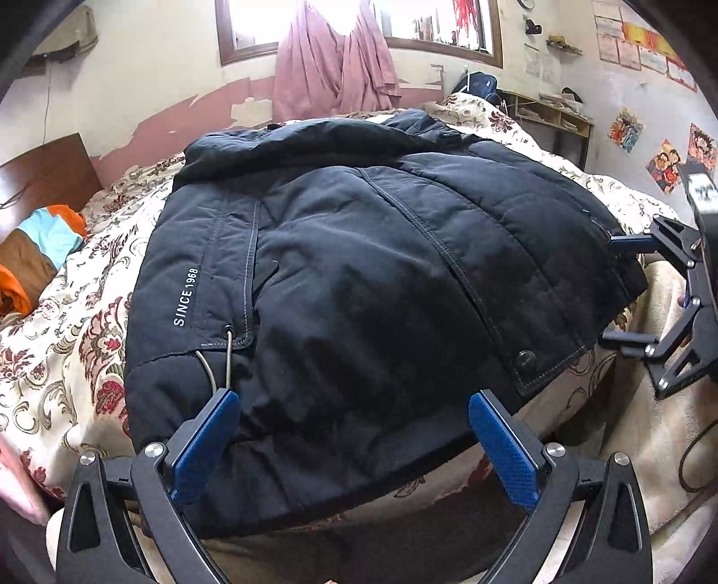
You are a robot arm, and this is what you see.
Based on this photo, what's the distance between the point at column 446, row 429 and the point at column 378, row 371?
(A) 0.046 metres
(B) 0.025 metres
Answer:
A
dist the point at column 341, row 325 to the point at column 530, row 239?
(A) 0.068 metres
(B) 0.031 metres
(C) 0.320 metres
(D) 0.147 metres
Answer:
D
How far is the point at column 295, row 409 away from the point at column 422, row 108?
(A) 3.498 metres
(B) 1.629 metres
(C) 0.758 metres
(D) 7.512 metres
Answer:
B
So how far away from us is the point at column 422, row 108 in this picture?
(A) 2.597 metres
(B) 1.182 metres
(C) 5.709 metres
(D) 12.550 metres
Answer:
B
